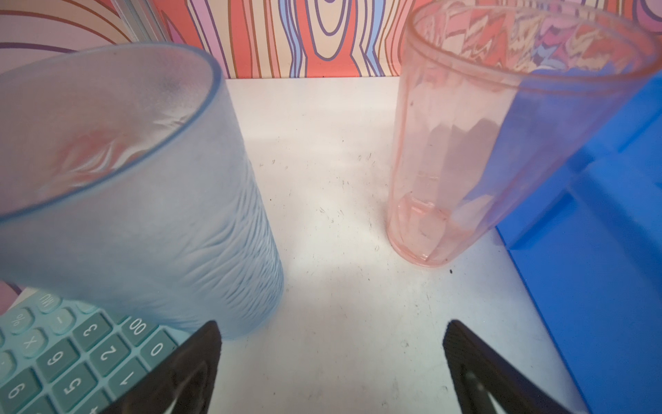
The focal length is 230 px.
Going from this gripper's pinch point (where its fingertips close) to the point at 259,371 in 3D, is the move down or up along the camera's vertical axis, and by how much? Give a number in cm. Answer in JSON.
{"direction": "down", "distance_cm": 4.6}

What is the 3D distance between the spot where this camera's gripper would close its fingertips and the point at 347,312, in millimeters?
71

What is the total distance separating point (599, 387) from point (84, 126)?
0.27 m

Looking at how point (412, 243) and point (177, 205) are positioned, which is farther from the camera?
point (412, 243)

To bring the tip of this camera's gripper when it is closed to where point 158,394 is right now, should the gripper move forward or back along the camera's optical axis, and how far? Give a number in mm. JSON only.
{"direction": "back", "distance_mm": 31}

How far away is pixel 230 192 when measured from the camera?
0.262 feet

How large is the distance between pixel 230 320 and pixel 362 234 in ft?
0.37

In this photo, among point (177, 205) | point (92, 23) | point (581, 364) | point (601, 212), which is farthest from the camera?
point (92, 23)

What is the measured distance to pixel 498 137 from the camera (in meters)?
0.08

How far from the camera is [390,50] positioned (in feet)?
1.22

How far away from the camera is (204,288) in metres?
0.09

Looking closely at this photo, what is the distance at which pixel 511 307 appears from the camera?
0.16m

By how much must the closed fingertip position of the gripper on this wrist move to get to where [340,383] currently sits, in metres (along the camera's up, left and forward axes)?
(-0.050, -0.005, 0.044)

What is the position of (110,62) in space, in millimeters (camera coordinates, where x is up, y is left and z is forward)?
(50, 85, 89)

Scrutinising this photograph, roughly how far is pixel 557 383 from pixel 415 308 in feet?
0.27

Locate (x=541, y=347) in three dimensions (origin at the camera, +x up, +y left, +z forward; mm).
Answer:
(-84, -131, 145)

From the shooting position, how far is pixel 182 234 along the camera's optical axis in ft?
0.22

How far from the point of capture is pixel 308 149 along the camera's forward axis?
266mm

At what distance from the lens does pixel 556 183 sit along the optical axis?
12.3 cm

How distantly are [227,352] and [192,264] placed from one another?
10.3cm

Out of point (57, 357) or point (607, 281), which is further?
point (57, 357)

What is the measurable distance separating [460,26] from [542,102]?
0.07 metres

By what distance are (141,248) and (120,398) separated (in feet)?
0.12

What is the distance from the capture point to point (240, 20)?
354mm

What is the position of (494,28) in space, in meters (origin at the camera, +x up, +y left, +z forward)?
(0.080, -0.080, 0.113)

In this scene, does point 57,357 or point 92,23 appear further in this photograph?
point 92,23

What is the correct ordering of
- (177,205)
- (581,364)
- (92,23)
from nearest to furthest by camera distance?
(177,205) → (581,364) → (92,23)
